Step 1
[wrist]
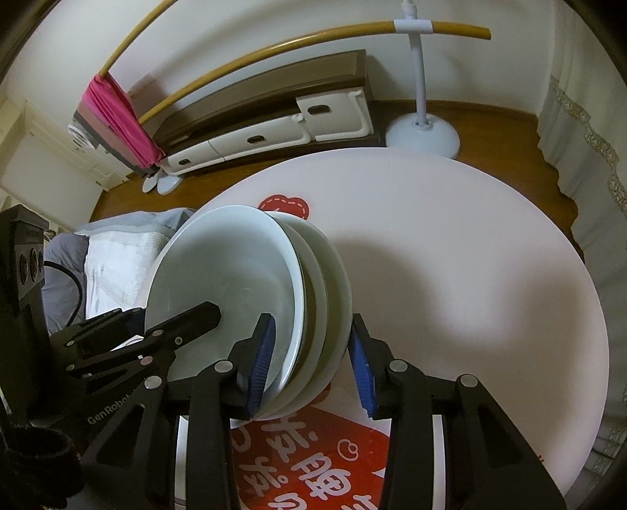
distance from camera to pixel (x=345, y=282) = 11.1 cm
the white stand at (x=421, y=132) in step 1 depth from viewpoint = 90.3 cm
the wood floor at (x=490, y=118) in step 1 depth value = 86.6 cm
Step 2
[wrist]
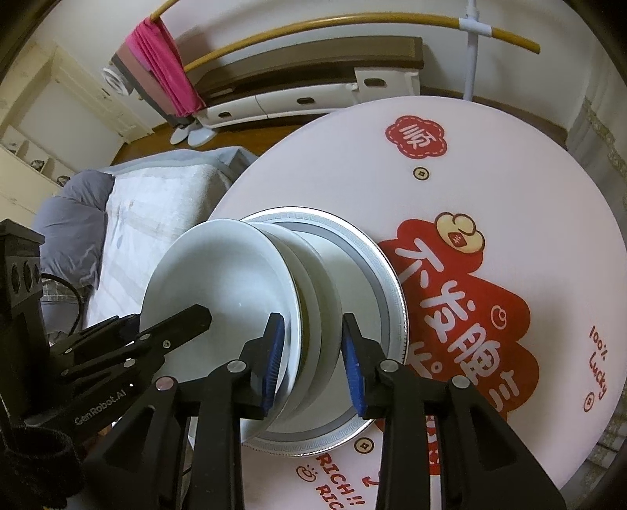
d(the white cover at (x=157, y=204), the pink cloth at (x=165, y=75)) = 104.0 cm
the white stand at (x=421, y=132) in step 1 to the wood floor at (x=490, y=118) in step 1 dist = 51.5 cm
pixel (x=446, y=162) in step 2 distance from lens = 20.3 cm
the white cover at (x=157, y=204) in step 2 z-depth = 68.0 cm
